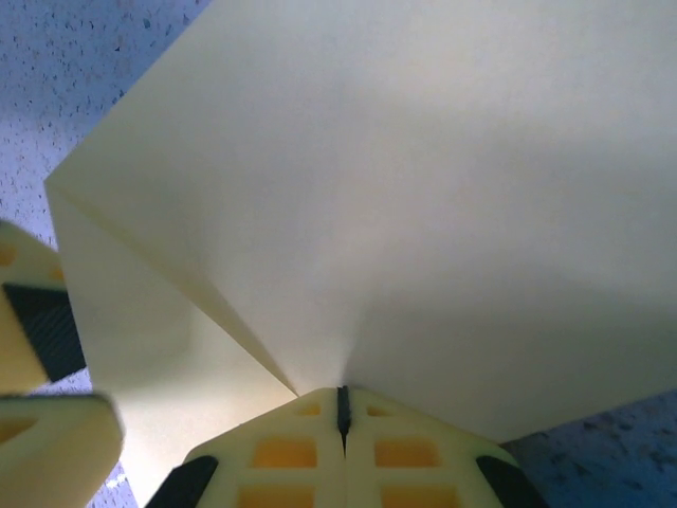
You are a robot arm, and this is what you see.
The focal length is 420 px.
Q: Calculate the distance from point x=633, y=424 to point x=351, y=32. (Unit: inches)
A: Approximately 3.2 inches.
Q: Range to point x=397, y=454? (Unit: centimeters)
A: Approximately 7.1 centimeters.
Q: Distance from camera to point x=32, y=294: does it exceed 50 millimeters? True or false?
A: True.
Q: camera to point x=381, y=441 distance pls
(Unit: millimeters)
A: Approximately 70 millimeters.
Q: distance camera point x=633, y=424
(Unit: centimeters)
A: Approximately 6.2 centimeters.
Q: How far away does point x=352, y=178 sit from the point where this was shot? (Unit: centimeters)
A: Approximately 8.2 centimeters.
